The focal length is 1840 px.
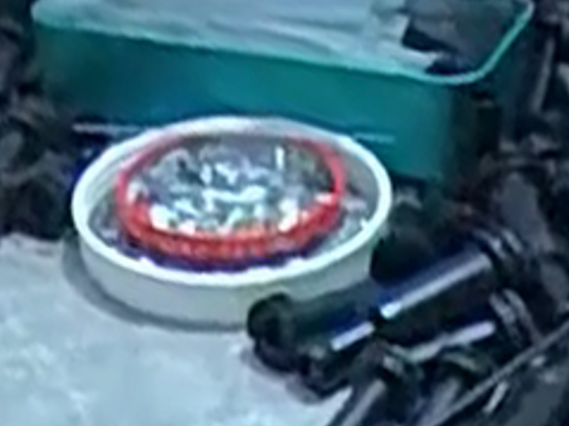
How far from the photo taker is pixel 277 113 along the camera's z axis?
1.896 ft

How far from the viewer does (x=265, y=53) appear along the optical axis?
598 mm

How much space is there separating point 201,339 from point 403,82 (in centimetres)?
11.1

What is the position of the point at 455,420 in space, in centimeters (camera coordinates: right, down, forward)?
(4.2, 5.1, 45.2)

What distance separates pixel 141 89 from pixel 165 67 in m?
0.011

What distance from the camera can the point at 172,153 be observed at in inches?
22.50

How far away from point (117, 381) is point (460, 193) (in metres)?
0.115

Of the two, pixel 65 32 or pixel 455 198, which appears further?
pixel 65 32

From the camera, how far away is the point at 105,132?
0.583m

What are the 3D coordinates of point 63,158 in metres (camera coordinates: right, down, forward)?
(-0.070, -0.017, 0.586)

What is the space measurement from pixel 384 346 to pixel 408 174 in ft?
0.342

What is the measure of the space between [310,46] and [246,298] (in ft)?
0.399

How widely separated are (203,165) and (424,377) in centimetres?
13.0

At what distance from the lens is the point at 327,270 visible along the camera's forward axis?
0.500m

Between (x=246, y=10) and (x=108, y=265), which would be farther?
(x=246, y=10)

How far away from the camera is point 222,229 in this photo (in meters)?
0.541

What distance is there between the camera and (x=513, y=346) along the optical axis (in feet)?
1.552

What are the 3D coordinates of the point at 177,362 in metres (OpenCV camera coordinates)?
(-0.029, 0.041, 0.496)

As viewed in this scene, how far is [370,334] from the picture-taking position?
1.577 ft

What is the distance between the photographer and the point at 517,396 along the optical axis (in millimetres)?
441
